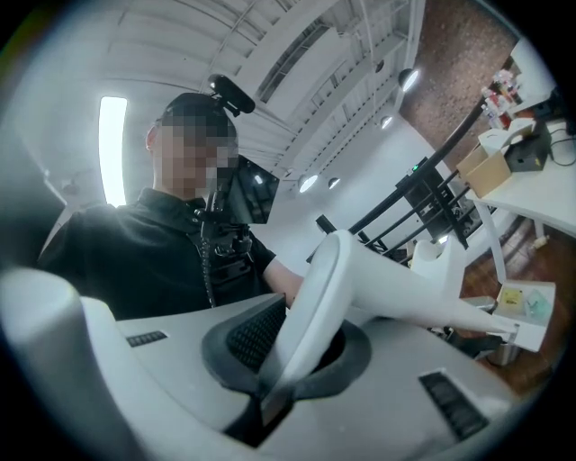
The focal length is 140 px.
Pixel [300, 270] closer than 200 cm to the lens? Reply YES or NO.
NO
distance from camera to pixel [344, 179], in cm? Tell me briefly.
Seen from the camera, pixel [344, 179] lies at a depth of 525.3 cm.
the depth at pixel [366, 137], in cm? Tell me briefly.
From the lens, pixel [366, 137] is about 437.4 cm away.
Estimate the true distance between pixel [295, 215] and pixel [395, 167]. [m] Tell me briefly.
Measured in 3D, the distance from pixel [295, 215] to pixel [395, 167] is 4.303 m.
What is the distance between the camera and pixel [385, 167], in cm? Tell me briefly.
Pixel [385, 167] lies at roughly 434.0 cm from the camera.
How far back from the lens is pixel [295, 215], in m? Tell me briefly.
From the viewpoint of this photo, pixel [295, 215] is 4.439 m away.
